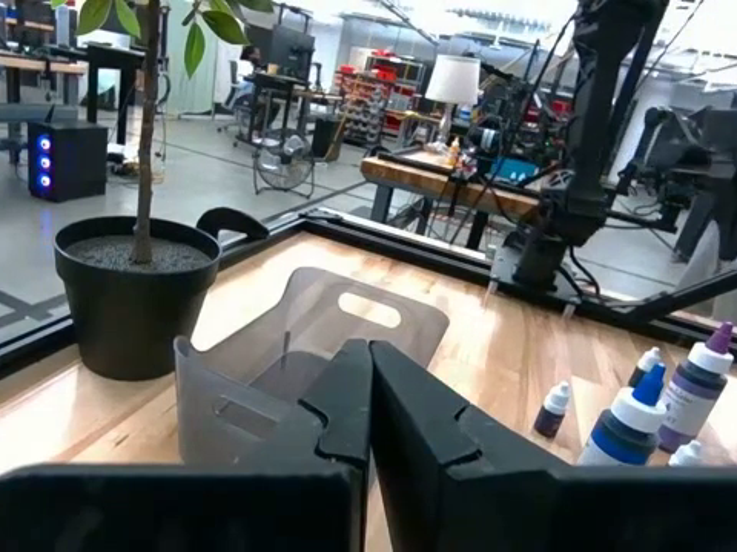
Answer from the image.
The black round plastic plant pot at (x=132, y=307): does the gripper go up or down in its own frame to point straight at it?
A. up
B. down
B
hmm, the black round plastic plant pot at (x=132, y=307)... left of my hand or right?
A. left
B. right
A
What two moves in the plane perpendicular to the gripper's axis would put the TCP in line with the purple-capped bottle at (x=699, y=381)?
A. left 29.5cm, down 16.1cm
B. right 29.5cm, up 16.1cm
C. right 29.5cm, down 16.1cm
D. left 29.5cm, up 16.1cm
C
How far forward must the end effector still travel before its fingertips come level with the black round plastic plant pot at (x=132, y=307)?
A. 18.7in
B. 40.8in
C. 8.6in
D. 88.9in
C
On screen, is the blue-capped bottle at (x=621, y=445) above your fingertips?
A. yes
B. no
B
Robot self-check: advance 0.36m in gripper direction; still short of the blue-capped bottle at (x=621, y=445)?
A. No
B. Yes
A
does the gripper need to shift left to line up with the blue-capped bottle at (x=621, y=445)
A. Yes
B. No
B
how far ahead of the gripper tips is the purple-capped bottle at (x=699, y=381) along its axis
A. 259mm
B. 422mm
A
